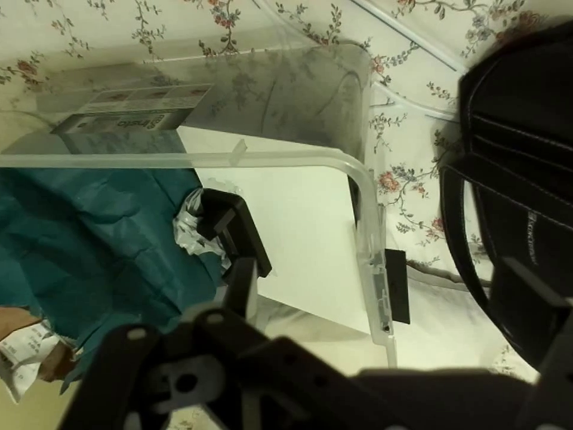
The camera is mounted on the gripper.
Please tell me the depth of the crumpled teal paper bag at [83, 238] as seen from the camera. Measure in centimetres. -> 45.7 cm.
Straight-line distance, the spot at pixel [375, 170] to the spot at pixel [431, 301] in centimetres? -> 24.6 cm.
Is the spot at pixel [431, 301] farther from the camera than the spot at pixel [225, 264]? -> Yep.
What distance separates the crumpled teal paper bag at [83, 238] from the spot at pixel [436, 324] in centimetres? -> 56.3 cm.
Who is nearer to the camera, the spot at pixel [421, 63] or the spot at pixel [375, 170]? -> The spot at pixel [421, 63].
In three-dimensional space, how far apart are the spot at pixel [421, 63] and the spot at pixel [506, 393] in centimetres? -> 50.8 cm.
